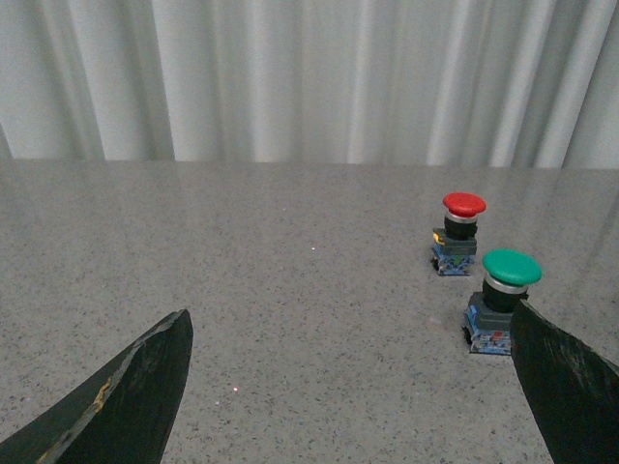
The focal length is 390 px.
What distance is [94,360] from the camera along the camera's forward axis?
285 millimetres

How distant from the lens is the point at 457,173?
64.1 centimetres

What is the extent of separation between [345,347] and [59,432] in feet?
0.829

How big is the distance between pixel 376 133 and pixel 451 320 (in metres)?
0.414

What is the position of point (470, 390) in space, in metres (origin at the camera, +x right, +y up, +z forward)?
(0.111, -0.105, 0.264)

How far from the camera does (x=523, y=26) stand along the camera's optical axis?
0.572 meters

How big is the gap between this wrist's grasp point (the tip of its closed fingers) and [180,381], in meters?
0.043

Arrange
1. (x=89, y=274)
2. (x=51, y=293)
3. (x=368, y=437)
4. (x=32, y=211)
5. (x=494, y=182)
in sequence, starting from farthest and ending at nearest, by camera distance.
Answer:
(x=494, y=182) → (x=32, y=211) → (x=89, y=274) → (x=51, y=293) → (x=368, y=437)

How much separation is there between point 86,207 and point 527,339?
21.78 inches

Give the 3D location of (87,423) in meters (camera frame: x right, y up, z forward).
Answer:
(-0.036, -0.030, 0.062)

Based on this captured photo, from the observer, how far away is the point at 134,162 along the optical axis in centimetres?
67.5

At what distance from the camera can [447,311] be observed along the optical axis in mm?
335

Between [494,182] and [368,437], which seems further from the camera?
[494,182]

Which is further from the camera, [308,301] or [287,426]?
[308,301]

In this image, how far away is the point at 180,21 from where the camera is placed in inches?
22.64

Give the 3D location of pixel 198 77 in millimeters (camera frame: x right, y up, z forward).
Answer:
(-179, 260, 623)

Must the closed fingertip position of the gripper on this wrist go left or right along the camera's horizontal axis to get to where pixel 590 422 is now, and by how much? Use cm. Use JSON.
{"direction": "right", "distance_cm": 4.5}

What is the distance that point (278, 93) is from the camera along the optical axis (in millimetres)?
629

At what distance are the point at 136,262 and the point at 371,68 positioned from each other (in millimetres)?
449

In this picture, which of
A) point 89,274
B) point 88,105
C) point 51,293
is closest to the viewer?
point 51,293

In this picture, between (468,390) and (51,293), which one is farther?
(51,293)

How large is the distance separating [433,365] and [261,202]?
32.6 cm

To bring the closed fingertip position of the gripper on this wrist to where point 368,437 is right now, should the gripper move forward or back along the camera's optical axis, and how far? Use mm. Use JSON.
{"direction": "forward", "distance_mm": 133}

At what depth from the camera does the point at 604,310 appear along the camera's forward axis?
0.339 m

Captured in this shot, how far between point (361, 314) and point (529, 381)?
24.3cm

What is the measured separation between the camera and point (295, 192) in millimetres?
563

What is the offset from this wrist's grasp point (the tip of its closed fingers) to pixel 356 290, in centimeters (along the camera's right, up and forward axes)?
(3.5, -2.8, 25.9)
